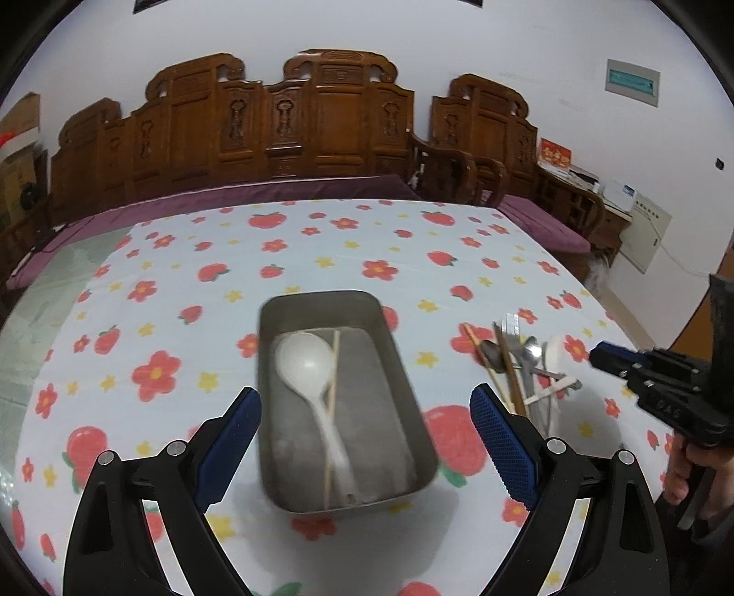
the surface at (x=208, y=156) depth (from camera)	0.985 metres
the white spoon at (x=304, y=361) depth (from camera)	0.263 metres
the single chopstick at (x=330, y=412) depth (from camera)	0.245 metres
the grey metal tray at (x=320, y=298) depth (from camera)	0.295 metres
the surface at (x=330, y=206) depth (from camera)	0.613 metres
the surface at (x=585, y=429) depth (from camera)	0.239 metres
